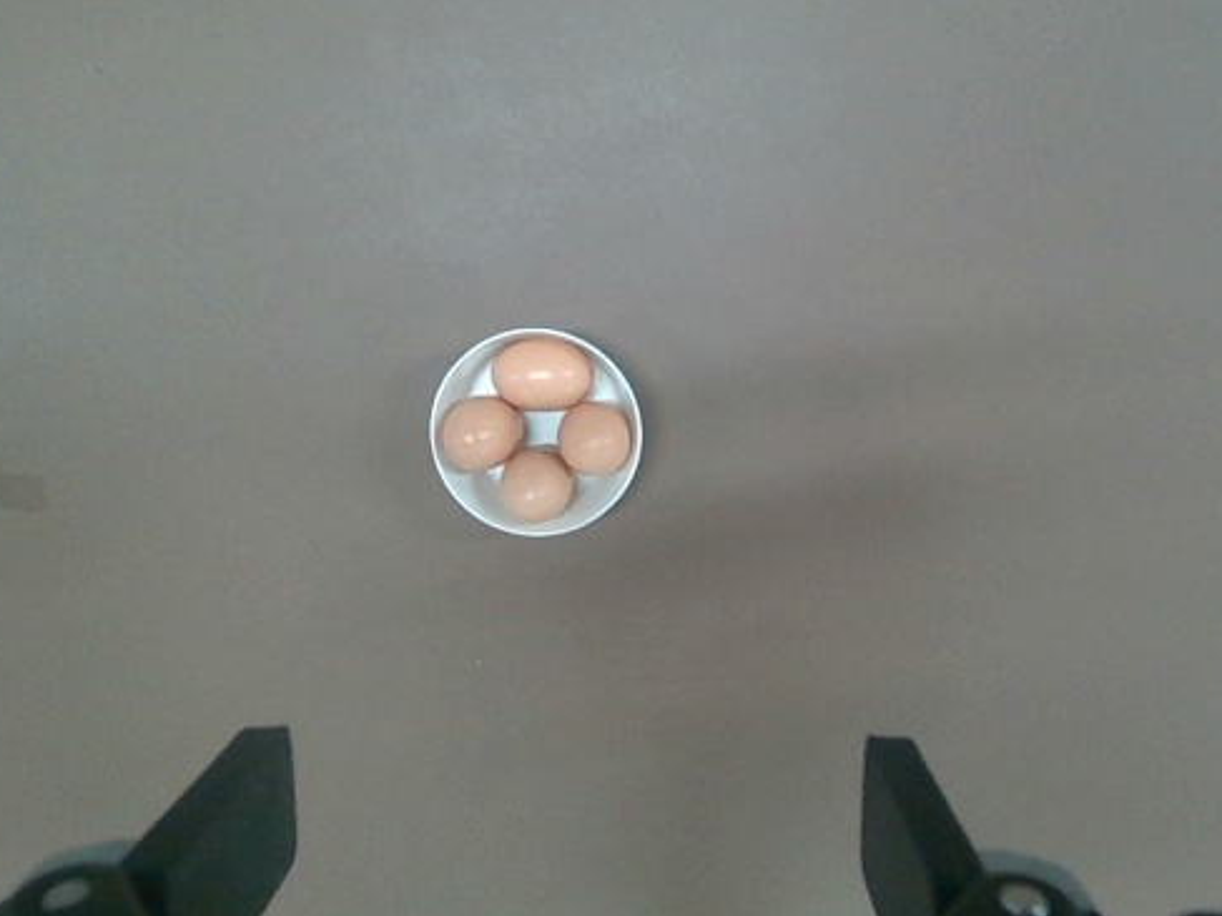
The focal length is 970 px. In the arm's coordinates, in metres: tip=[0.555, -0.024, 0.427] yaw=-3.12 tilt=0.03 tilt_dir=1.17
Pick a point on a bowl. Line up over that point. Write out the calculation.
Bowl: at (598, 493)
Where the gripper would land: (634, 408)
Offset right in the image: about -0.021 m
Offset up in the image: about -0.050 m
Image right, in the arm's axes = (cos(yaw), sin(yaw)) = (cos(-3.12), sin(-3.12)) = (-1.000, -0.022)
Image up, in the arm's axes = (-sin(yaw), cos(yaw)) = (0.022, -1.000)
Move = offset right * image right + offset up * image up = -0.021 * (-1.000, -0.022) + (-0.050) * (0.022, -1.000) = (0.020, 0.050) m
Target = tip + move = (0.555, -0.024) + (0.020, 0.050) = (0.575, 0.026) m
Length of the move = sqrt(0.020^2 + 0.050^2) = 0.054 m
Lined up before moving (within 0.02 m)? 0.054 >= 0.02, so no
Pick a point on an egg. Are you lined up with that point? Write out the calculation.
Egg: at (540, 372)
Where the gripper would land: (634, 408)
Offset right in the image: about -0.052 m
Offset up in the image: about 0.021 m
Image right, in the arm's axes = (cos(yaw), sin(yaw)) = (cos(-3.12), sin(-3.12)) = (-1.000, -0.022)
Image up, in the arm's axes = (-sin(yaw), cos(yaw)) = (0.022, -1.000)
Move = offset right * image right + offset up * image up = -0.052 * (-1.000, -0.022) + 0.021 * (0.022, -1.000) = (0.052, -0.020) m
Target = tip + move = (0.555, -0.024) + (0.052, -0.020) = (0.607, -0.044) m
Length of the move = sqrt(0.052^2 + (-0.020)^2) = 0.056 m
Lined up (within 0.02 m)? 0.056 >= 0.02, so no
